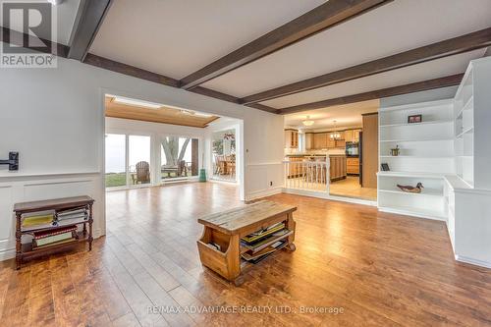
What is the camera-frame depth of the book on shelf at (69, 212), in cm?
252.7
